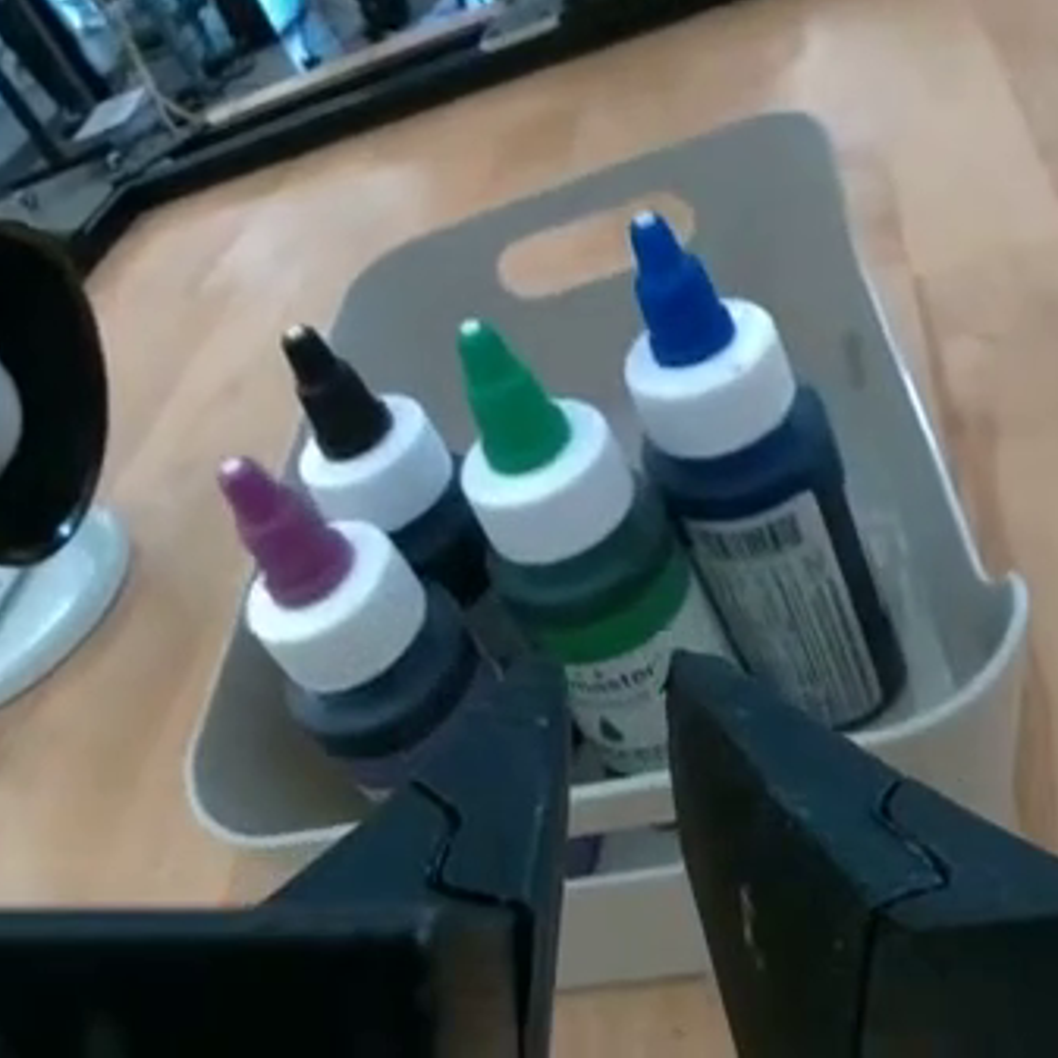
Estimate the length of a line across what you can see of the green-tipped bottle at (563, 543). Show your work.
Actual size ≈ 3.2 cm
Opposite edges: (494, 586), (652, 490)
Size in pixels = sqrt((652 - 494)^2 + (586 - 490)^2) = 185 px
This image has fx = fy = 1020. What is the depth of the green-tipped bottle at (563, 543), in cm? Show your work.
Distance from the camera = focal length * actual size / size in pixels = 1020 * 3.2 / 185 = 17.6 cm
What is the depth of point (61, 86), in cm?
447.8
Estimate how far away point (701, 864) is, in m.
0.093
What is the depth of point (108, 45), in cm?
458.8
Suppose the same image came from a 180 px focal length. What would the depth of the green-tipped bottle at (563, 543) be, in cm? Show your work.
Distance from the camera = focal length * actual size / size in pixels = 180 * 3.2 / 185 = 3.1 cm
